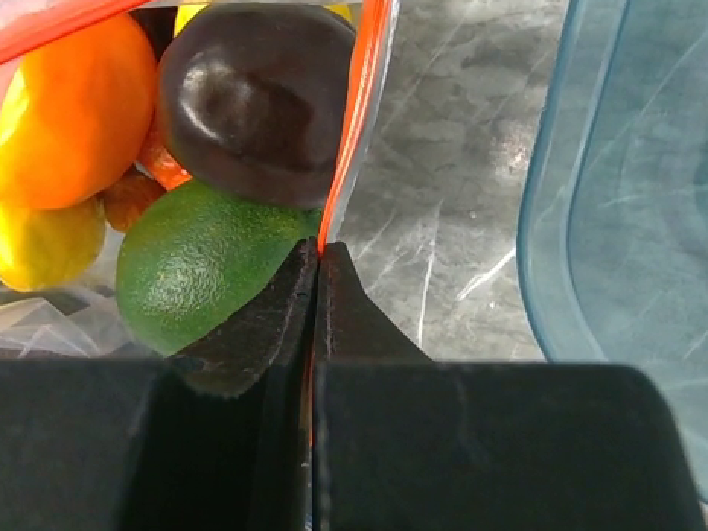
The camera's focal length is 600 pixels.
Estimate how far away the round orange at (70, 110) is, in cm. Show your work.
Actual size ~ 4.3 cm
Endpoints: (8, 89), (143, 135)
Size in the image = sqrt((143 - 8)**2 + (135 - 89)**2) = 143 px
Distance = focal length * actual size / size in the image = 600 * 4.3 / 143 = 18.0 cm
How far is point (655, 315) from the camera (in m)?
0.240
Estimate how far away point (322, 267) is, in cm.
12.5
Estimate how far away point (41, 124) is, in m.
0.180
